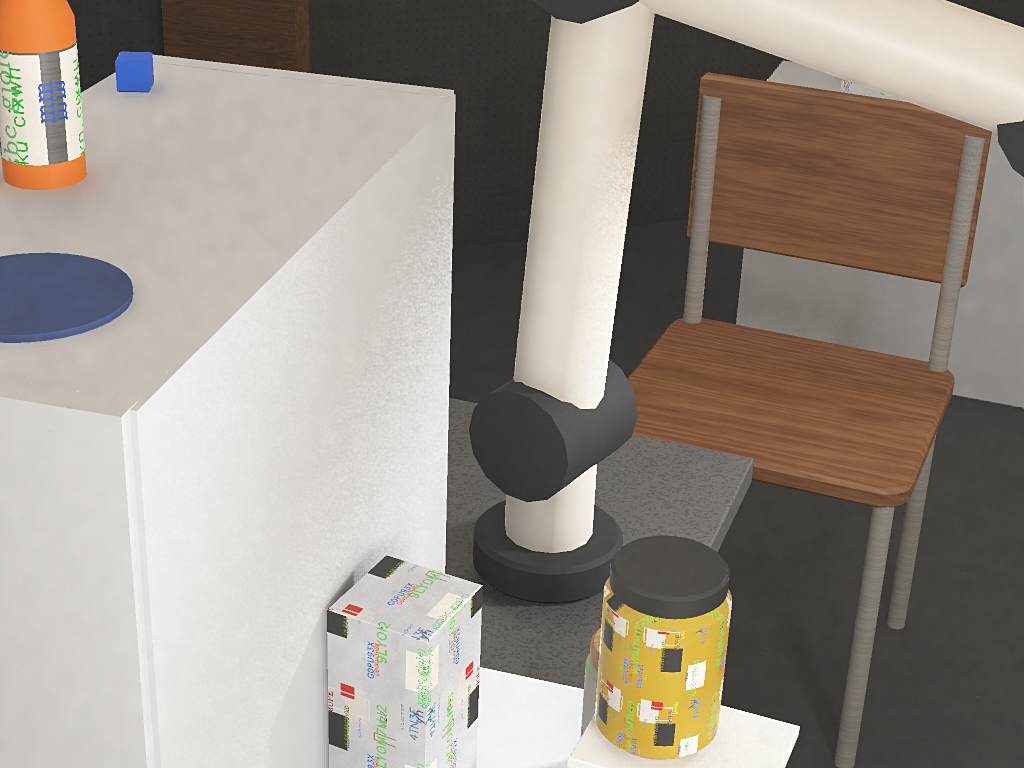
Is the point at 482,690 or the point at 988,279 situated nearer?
the point at 482,690

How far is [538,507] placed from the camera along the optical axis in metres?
1.435

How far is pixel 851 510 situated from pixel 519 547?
5.843 feet

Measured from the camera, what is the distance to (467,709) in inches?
44.60

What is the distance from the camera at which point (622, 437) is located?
1448 mm

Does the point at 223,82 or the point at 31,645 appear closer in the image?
the point at 31,645

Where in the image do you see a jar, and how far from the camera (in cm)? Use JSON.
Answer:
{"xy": [663, 647], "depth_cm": 97.6}

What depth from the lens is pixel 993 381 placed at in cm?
350.7

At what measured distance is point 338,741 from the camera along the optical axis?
1.118 meters

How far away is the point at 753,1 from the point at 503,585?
20.53 inches

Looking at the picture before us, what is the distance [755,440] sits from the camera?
2388 millimetres

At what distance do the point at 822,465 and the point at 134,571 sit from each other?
1.637 meters

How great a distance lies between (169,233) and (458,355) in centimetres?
268.2

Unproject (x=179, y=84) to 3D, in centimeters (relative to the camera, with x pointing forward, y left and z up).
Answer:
(119.1, 22.6, 20.3)

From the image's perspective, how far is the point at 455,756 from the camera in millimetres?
1133

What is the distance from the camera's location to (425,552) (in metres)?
1.299

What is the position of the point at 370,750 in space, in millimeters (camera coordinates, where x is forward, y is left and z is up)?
(1108, 89, -231)

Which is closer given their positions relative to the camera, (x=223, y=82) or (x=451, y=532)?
(x=223, y=82)
